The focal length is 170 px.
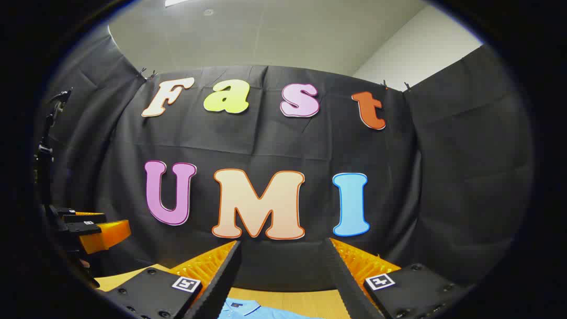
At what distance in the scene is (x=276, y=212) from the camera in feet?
1.950

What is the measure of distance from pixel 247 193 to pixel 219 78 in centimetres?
75.9

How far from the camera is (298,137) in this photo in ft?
2.398

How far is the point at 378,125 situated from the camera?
0.795 metres

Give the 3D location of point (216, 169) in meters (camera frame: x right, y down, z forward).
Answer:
(-0.268, 0.045, 0.635)

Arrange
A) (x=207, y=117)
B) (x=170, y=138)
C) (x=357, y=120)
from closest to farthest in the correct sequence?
(x=170, y=138) → (x=207, y=117) → (x=357, y=120)

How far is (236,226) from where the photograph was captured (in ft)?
1.847

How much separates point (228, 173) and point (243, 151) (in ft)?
0.390

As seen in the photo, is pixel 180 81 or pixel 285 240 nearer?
pixel 285 240

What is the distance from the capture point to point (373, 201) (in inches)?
25.10

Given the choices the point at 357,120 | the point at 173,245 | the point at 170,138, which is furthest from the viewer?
the point at 357,120

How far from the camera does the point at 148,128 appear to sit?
58.9 centimetres

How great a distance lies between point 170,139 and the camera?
2.049ft

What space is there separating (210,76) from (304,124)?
66.2cm

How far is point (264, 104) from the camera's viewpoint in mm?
782

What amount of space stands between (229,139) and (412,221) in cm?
102.7

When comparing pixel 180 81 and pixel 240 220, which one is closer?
pixel 240 220

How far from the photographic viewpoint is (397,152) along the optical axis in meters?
0.741

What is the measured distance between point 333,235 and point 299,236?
0.136 m

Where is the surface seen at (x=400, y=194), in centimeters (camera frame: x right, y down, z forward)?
(57.9, 18.8, 66.1)

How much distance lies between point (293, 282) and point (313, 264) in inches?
5.04

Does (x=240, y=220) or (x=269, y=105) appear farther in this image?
(x=269, y=105)

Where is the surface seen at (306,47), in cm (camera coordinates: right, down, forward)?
(27.3, -154.6, 158.2)
